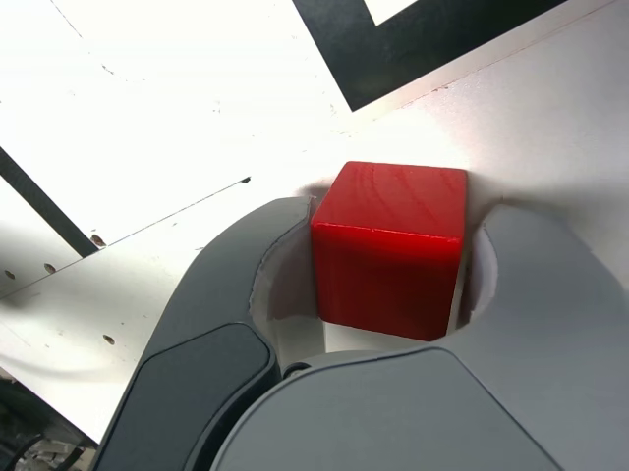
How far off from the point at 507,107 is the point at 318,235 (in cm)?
6.6

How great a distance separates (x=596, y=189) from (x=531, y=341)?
0.080m

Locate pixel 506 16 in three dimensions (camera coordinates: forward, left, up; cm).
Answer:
(9.7, -5.0, 5.7)

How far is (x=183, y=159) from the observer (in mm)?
159

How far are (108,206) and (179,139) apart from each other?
0.066 meters

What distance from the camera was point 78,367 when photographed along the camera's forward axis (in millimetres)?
334

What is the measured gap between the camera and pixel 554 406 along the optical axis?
52 mm

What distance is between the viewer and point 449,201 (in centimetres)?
10.9

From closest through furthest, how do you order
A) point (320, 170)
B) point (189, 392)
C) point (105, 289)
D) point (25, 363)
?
point (189, 392)
point (320, 170)
point (105, 289)
point (25, 363)

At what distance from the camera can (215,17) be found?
12.1cm

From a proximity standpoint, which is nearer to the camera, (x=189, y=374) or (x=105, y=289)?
(x=189, y=374)

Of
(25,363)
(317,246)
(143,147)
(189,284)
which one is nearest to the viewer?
(189,284)

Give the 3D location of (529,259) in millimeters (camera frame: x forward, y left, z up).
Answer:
(79, -45, -5)

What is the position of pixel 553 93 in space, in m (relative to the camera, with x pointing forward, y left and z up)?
(0.104, -0.066, 0.039)

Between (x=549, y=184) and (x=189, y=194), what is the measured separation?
13.8cm

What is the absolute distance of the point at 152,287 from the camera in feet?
0.724

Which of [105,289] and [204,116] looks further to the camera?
[105,289]

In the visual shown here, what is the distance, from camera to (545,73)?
0.334ft

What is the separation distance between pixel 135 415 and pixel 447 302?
80 millimetres

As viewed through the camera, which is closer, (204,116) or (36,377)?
(204,116)

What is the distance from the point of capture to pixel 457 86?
11.1 cm

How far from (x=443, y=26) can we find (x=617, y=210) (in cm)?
7.7

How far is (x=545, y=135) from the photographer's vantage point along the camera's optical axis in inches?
4.36
